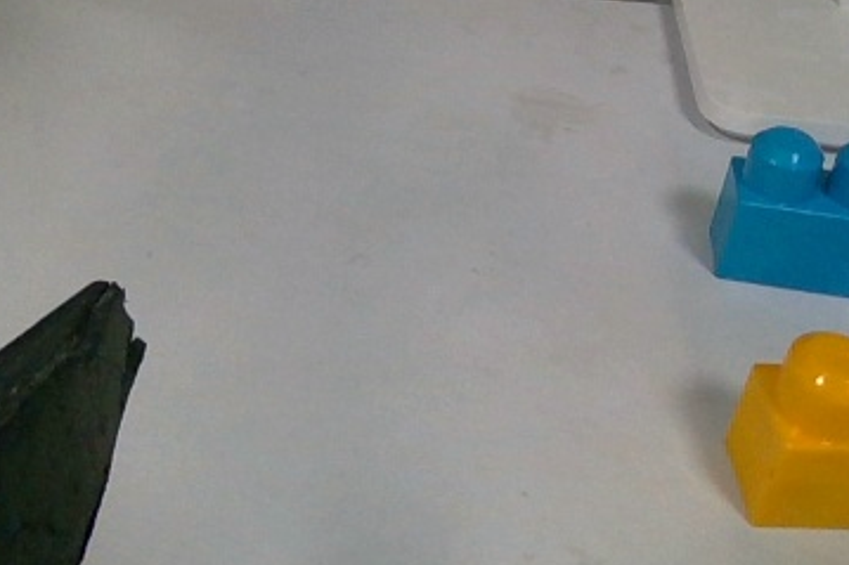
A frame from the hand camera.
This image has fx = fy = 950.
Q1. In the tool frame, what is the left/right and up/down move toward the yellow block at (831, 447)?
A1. Move 104 mm to the right and 139 mm down.

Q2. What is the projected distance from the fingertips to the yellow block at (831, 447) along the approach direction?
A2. Looks like 106 mm.

